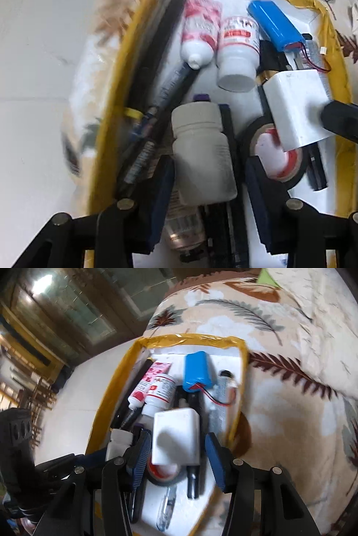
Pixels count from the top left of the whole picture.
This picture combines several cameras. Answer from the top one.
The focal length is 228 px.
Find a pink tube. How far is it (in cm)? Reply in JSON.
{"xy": [199, 33], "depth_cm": 16.6}
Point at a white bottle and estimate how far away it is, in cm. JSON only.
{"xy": [204, 147], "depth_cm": 11.6}
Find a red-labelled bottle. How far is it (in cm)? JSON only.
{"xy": [237, 51], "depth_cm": 16.6}
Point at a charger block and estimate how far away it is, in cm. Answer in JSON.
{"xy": [297, 106], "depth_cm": 15.1}
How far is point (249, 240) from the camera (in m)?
0.14
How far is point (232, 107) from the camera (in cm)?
18.4
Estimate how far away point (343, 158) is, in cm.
17.0
